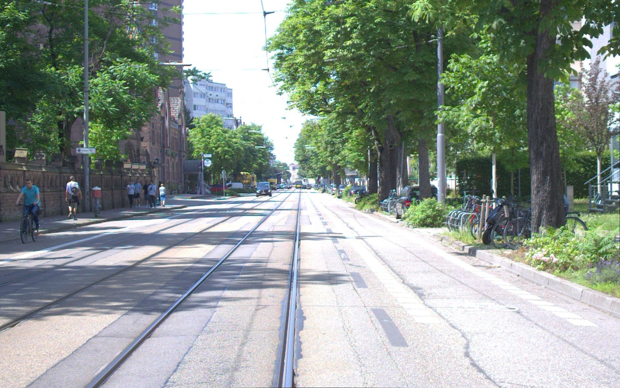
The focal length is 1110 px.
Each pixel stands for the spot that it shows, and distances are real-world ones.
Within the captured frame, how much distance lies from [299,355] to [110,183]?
2098 inches

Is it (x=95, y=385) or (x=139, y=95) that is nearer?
(x=95, y=385)

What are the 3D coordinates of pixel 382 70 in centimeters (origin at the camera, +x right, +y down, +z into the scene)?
(286, -456, 4262)

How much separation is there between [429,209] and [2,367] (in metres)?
30.0

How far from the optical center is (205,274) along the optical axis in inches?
753

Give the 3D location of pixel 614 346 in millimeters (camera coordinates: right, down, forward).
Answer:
(3019, 1528, 10882)

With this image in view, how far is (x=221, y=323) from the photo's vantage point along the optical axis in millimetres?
12248

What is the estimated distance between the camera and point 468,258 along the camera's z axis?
2387 cm

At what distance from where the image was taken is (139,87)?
61186mm

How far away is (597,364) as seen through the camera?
9.56m

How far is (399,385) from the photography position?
8555 millimetres

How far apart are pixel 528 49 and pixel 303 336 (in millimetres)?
11238

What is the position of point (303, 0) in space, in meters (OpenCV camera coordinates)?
(-0.19, -7.26, 42.82)

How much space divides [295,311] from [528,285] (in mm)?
5703

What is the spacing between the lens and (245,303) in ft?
46.9

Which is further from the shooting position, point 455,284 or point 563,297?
point 455,284

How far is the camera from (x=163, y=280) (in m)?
17.6

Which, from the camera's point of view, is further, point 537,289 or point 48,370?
point 537,289

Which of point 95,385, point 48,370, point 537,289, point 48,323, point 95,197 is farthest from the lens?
point 95,197

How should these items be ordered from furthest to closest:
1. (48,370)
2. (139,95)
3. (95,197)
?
1. (139,95)
2. (95,197)
3. (48,370)

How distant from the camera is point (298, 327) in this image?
1210cm

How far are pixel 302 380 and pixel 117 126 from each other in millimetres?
56482

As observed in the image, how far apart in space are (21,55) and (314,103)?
83.0 ft
